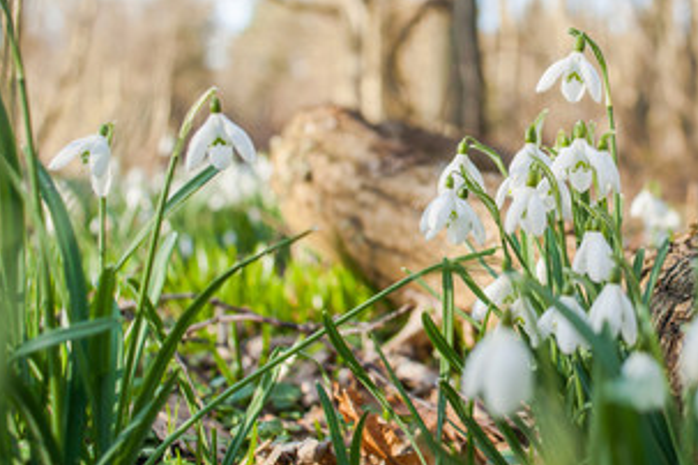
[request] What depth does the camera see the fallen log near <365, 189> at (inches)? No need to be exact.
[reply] 34 inches
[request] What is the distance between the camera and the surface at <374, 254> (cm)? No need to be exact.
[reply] 87 centimetres
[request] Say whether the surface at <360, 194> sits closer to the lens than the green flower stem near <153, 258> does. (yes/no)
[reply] no
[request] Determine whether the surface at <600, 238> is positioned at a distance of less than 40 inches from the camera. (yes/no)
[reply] yes
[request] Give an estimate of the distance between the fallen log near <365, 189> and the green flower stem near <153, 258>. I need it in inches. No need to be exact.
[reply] 18 inches
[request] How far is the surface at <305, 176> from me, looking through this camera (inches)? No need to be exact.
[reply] 37 inches
